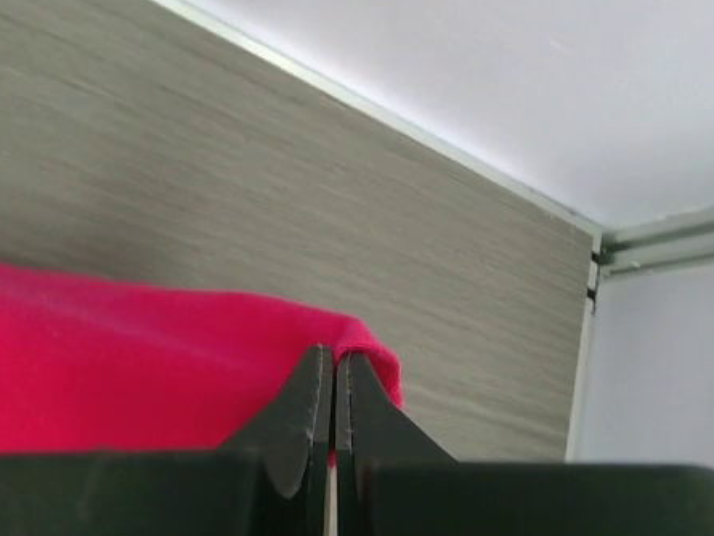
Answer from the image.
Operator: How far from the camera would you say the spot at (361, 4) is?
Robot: Approx. 316 mm
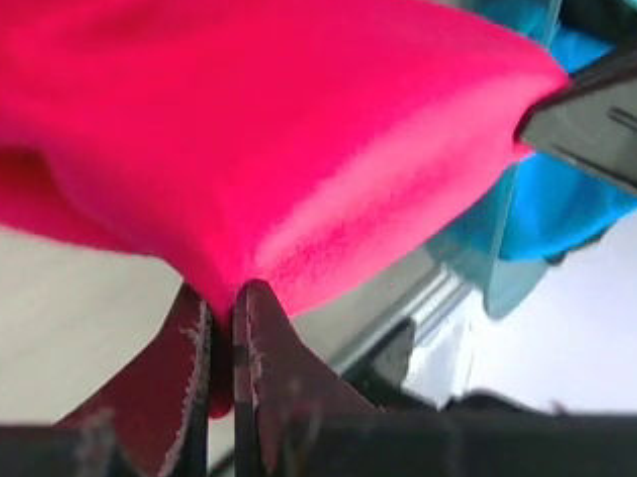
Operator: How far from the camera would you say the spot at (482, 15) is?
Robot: Approx. 599 mm
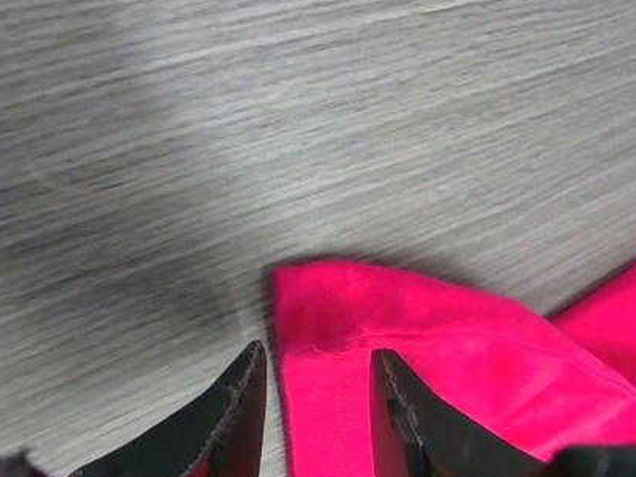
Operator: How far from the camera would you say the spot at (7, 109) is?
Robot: Approx. 113 mm
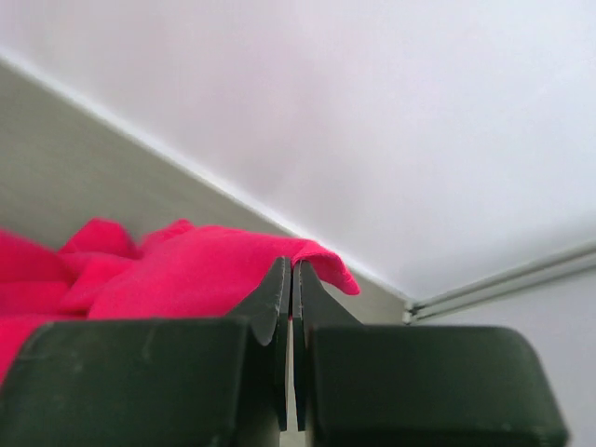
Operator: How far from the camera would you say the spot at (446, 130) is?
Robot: Approx. 447 mm
